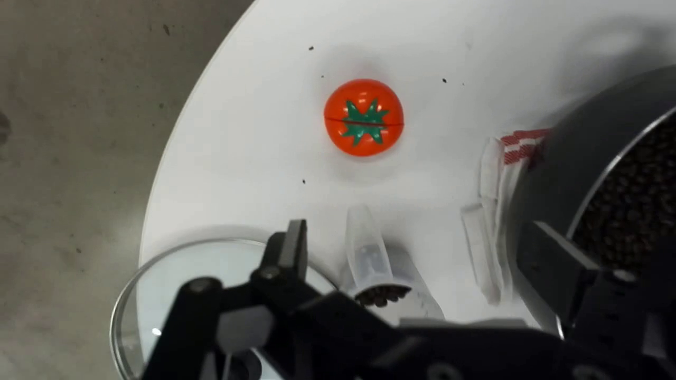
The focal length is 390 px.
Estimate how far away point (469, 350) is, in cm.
8.9
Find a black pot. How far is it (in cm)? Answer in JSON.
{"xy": [581, 152], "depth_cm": 23.9}
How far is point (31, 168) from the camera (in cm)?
113.8
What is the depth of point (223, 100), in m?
0.32
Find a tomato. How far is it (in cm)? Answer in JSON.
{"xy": [362, 110], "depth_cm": 28.4}
